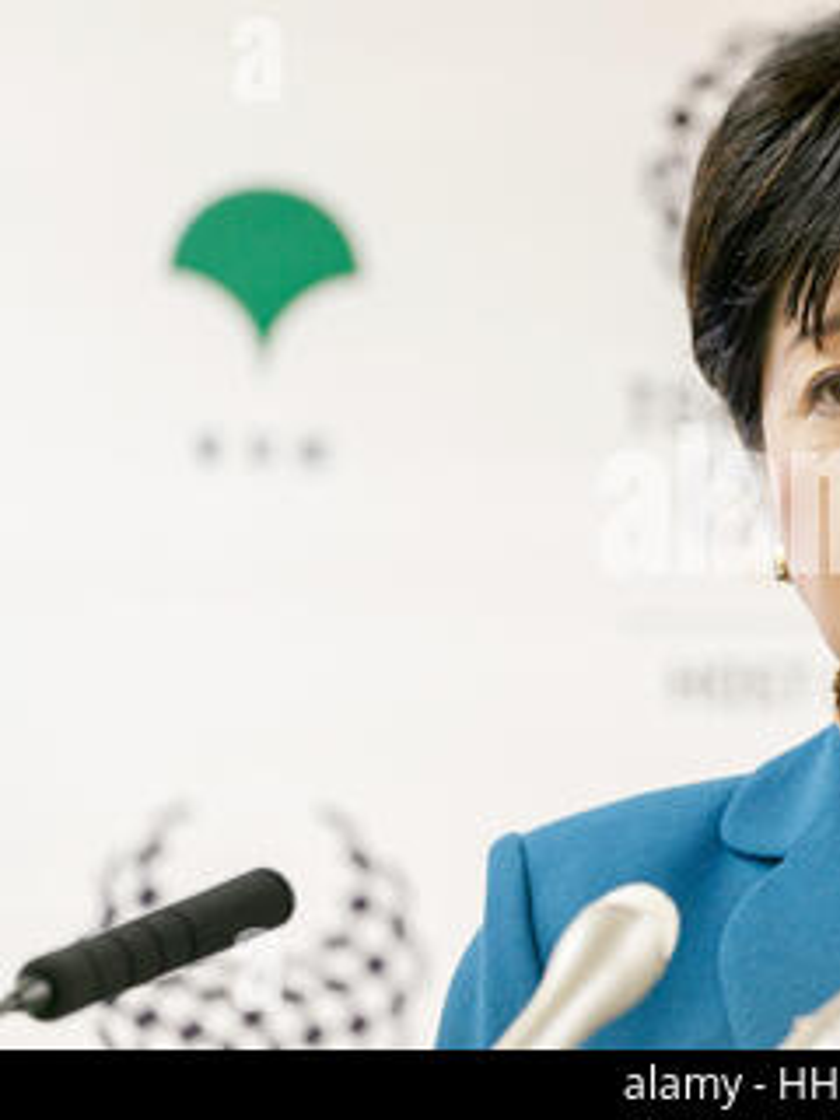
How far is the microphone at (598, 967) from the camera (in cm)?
184.5
